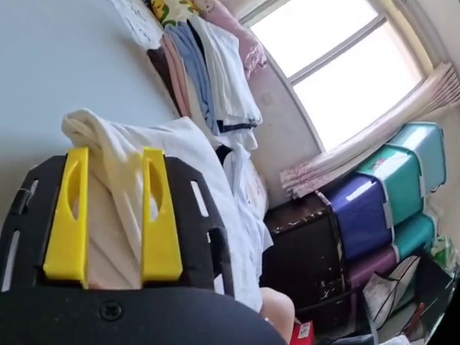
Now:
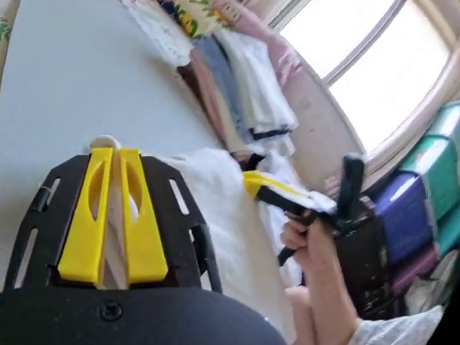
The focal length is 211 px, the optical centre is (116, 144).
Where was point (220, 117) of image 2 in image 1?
[189, 107]
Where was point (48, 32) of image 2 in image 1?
out of view
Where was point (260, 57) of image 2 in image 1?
[232, 51]
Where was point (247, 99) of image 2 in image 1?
[217, 91]
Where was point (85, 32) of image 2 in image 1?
[53, 1]
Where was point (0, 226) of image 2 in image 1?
out of view
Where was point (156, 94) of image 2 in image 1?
[126, 77]
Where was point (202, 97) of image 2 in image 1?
[171, 84]
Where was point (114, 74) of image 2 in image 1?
[83, 51]
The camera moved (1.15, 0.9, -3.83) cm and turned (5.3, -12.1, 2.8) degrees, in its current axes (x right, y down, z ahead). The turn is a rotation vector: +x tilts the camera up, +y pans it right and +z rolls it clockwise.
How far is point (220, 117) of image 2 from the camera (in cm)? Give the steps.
Same point in image 1: (189, 107)
Lens distortion: too large to triangulate
Depth by eye: about 48.8 cm
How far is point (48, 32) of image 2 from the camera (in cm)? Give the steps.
Same point in image 1: out of view, so can't triangulate
Depth by eye: about 33.2 cm
